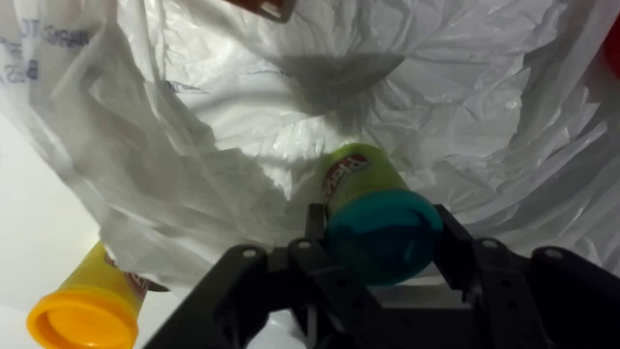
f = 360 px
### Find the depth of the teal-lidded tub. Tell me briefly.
It's 5.5 inches away.

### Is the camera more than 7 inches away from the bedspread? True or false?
No bedspread in view, so I can't say.

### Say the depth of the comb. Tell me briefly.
I don't see a comb.

